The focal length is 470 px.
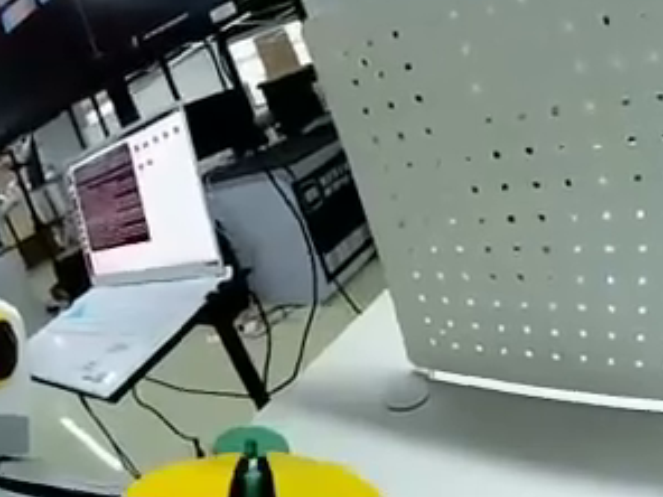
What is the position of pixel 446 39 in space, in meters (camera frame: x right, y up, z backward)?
(0.087, 0.146, -0.308)

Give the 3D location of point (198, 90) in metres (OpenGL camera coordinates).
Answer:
(-1.440, 1.762, -4.910)

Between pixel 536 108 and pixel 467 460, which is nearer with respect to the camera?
pixel 536 108

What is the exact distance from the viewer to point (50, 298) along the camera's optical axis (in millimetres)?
3827

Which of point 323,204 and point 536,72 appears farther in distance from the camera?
point 323,204

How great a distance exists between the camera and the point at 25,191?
356.4 cm

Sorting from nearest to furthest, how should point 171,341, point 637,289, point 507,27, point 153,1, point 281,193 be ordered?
point 507,27 < point 637,289 < point 153,1 < point 171,341 < point 281,193

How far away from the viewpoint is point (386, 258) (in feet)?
1.477

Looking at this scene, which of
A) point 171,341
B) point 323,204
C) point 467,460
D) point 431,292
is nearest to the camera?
point 467,460

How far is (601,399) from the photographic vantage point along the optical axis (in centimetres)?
36.5

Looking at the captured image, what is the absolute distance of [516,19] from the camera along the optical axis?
10.63 inches

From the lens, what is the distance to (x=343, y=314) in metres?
2.451

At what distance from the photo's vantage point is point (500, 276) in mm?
378

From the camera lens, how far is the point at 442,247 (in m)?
0.402

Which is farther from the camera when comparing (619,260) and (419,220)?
(419,220)

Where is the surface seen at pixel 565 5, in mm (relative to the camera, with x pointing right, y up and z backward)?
(155, 147, -245)

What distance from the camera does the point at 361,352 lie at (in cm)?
57.8

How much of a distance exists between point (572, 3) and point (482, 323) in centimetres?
27.5

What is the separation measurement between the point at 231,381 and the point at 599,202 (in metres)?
1.976

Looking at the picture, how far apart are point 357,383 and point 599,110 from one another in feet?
1.245

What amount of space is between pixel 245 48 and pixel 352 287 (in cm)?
290.6

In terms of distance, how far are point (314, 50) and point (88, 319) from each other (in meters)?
0.547

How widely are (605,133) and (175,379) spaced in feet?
7.406
